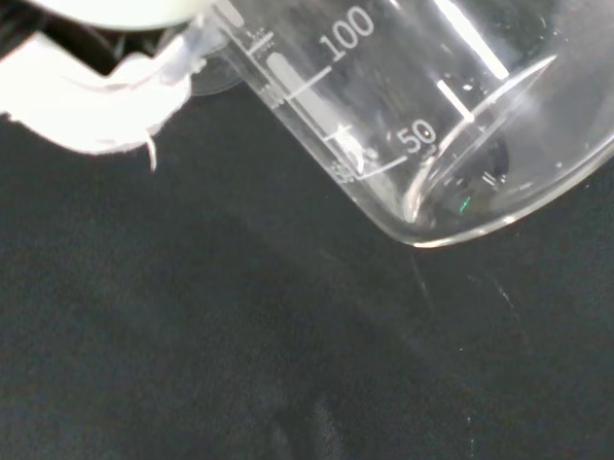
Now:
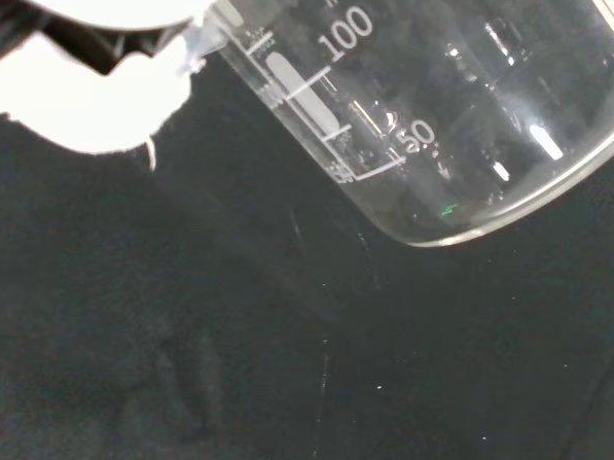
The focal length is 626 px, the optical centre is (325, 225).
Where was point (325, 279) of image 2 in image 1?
[461, 343]
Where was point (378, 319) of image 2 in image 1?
[535, 394]
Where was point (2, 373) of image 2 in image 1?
[112, 443]
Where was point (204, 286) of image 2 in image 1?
[320, 351]
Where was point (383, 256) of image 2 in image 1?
[531, 316]
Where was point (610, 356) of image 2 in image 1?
out of view
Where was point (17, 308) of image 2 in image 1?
[129, 373]
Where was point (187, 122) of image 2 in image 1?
[296, 178]
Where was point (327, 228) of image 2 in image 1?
[458, 284]
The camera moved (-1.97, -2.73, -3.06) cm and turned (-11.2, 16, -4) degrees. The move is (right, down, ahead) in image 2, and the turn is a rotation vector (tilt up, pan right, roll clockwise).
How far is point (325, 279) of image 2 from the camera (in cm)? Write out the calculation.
Same point in image 1: (461, 343)
Lens distortion: small
With the camera's turn undone = (461, 343) rotated by (11.2, -16, 4) degrees = (279, 220)
Parallax in y = 220 - 279 = -59 px
Pixels from centre = 220 - 225 = -5 px
Depth = (focal length * move down - pixels from centre * move ahead) / parallax = (626 * (-2.73) - (-5) * (-3.06)) / (-59) = (-1708.98 - 15.3) / (-59) = -1724.28 / (-59) = 29.2 cm
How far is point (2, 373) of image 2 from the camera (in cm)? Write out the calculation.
Same point in image 1: (112, 443)
Lens distortion: small
With the camera's turn undone = (112, 443) rotated by (11.2, -16, 4) degrees = (-106, 311)
Parallax in x = -106 - 2 = -108 px
Pixels from centre = -106 - 325 = -431 px
Depth = (focal length * move right - pixels from centre * move ahead) / parallax = (626 * (-1.97) - (-431) * (-3.06)) / (-108) = (-1233.22 - 1318.86) / (-108) = -2552.08 / (-108) = 23.6 cm
